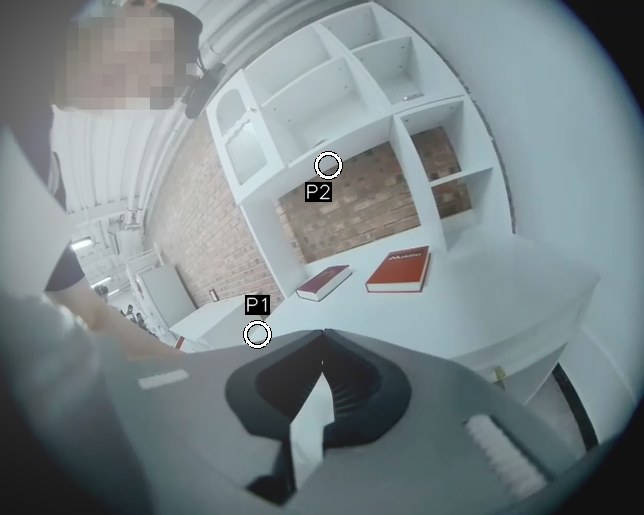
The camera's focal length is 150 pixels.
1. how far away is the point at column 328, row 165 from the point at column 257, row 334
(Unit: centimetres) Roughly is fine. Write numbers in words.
seventy-seven centimetres
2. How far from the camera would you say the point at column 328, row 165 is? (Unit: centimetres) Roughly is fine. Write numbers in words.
sixty-three centimetres
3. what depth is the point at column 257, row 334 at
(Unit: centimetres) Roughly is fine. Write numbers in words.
forty-nine centimetres
